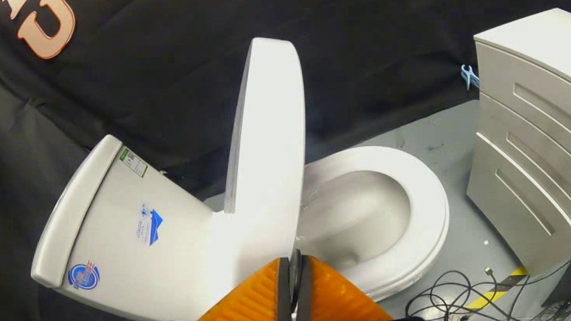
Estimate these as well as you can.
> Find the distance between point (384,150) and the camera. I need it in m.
0.506
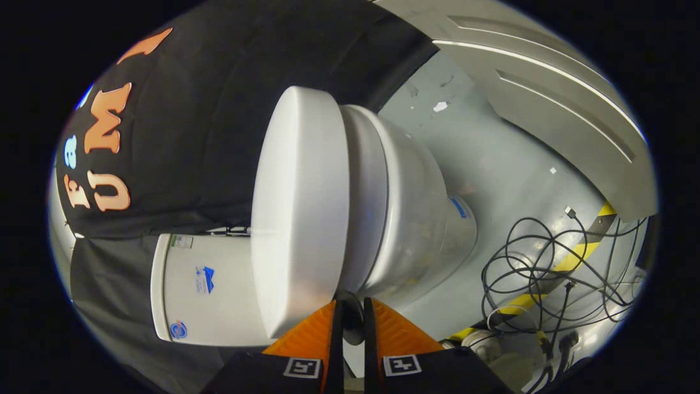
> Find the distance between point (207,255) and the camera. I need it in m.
0.452
